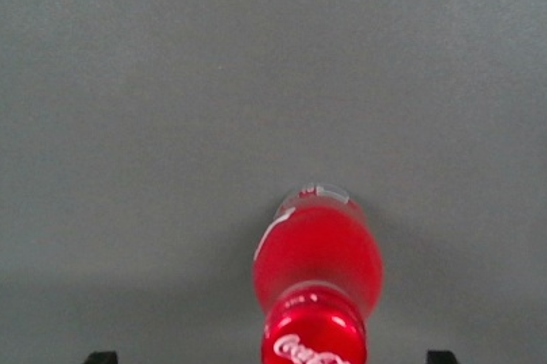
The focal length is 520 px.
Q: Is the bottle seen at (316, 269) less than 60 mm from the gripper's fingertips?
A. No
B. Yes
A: B.
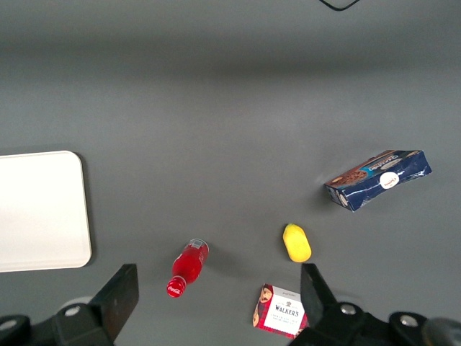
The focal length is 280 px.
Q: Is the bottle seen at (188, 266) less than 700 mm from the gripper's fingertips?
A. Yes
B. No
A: A.
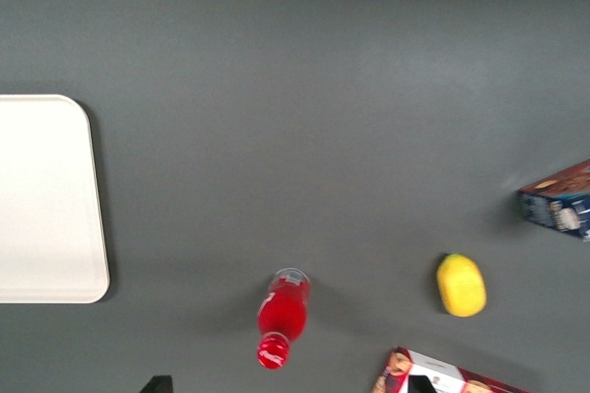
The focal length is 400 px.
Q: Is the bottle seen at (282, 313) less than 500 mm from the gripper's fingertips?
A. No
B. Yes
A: B.
